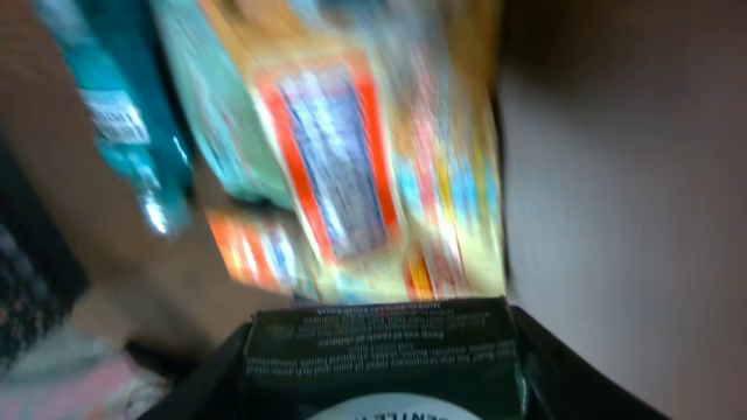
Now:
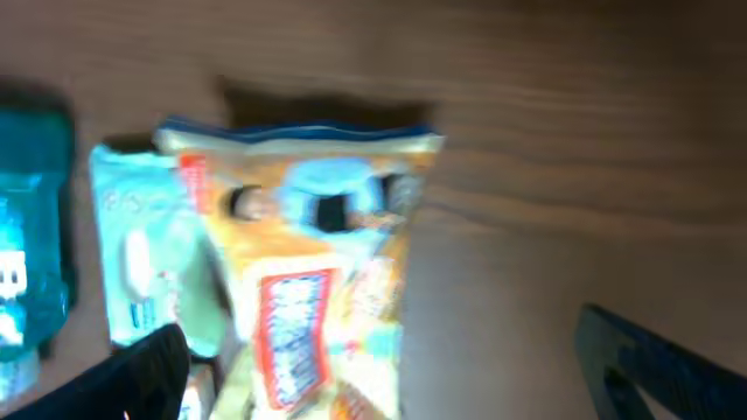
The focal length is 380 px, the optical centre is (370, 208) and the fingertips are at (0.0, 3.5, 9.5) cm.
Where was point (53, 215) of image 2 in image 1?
[148, 73]
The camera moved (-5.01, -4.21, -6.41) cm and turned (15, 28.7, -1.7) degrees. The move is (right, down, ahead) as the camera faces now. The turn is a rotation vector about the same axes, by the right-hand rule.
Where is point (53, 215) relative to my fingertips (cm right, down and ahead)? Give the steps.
Same point in image 1: (148, 73)
Lens distortion: small
Without the rotation = (148, 73) rotated by (-15, -28.7, 1.7) degrees = (-208, 118)
Shift in x = -208 - 53 = -261 px
Pixels from centre = -208 - 370 = -578 px
Depth = (focal length * move right - pixels from centre * move ahead) / shift = (380 * (-5.01) - (-578) * (-6.41)) / (-261) = (-1903.8 - 3704.98) / (-261) = -5608.78 / (-261) = 21.5 cm
Right of the camera ≈ -18.2 cm
Down from the camera ≈ 0.4 cm
Offset = (right, down, depth) - fingertips = (-18.2, 0.4, 21.5) - (0.0, 3.5, 9.5) = (-18.2, -3.1, 12.0) cm
Between the fingers? no
